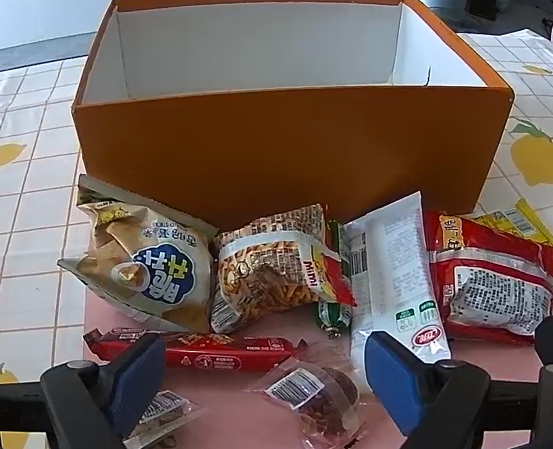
Question: Out of the orange box at pixel <288, 154> and the chip bag at pixel <150, 272>, which one is the farther away?
Answer: orange box

Question: how far away is the red bar at pixel <222, 351> from the camera in this shot
Measure in metres.
Answer: 0.254

Question: Estimate depth: the surface at <474, 417>. Measure in metres.
Answer: 0.077

Question: What's the distance to the surface at <500, 106> from the camera position? Measure in metres.
Answer: 0.308

Question: Need to know if the surface at <16, 150> is further from the camera than the nut bag at pixel <275, 272>.
Answer: Yep

Question: Tell me the distance from the viewpoint to the red packet at pixel <492, 279>. Measure in metres.
Answer: 0.284

Question: Which is the closer of the two, the surface at <90, 34> or the surface at <430, 326>?
Answer: surface at <430, 326>

